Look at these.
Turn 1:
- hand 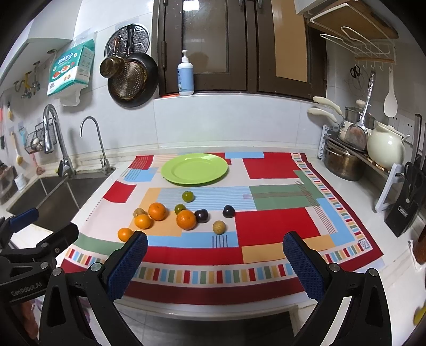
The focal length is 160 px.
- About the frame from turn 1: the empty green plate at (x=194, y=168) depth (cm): 55
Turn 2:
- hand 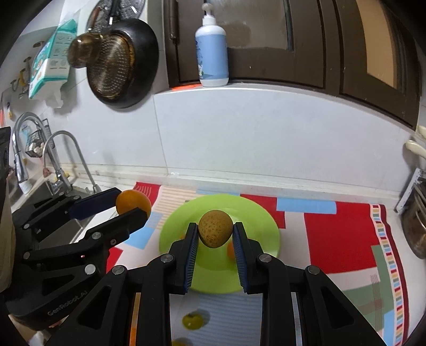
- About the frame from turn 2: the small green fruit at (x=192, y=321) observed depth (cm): 16
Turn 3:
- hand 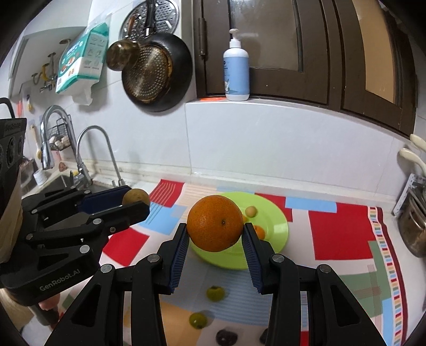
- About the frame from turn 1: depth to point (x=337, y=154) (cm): 47
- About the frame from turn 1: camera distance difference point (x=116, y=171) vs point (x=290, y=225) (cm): 25
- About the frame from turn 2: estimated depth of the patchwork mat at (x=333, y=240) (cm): 26
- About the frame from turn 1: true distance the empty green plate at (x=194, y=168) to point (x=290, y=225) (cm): 36
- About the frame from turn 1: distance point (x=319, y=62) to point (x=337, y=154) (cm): 46
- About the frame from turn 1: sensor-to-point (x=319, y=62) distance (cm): 49
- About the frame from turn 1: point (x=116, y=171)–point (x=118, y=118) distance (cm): 23
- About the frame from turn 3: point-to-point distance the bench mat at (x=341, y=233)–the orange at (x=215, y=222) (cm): 38
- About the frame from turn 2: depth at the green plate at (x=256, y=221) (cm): 31
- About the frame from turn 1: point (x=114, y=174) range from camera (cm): 55
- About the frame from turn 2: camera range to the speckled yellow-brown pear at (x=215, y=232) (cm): 11
